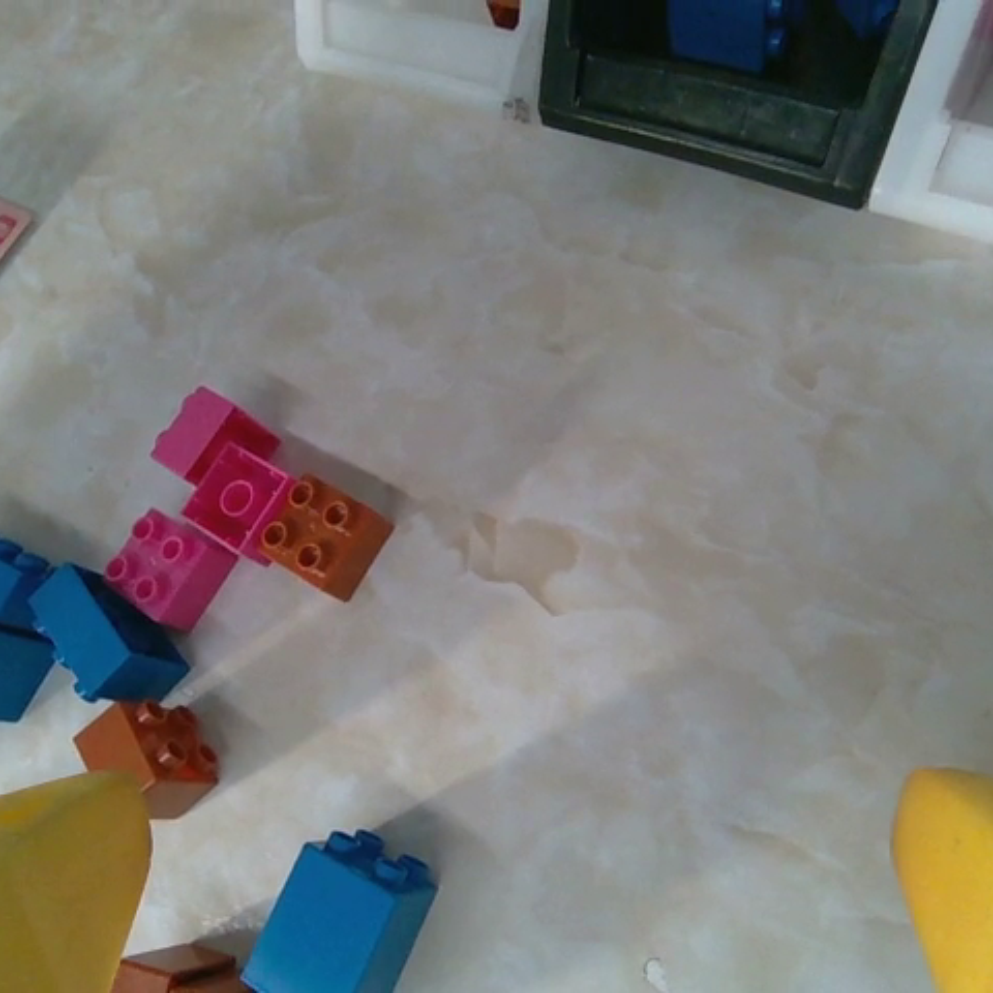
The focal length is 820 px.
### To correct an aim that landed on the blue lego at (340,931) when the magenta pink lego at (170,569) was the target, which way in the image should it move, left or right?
left

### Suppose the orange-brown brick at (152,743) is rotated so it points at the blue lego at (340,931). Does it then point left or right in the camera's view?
right

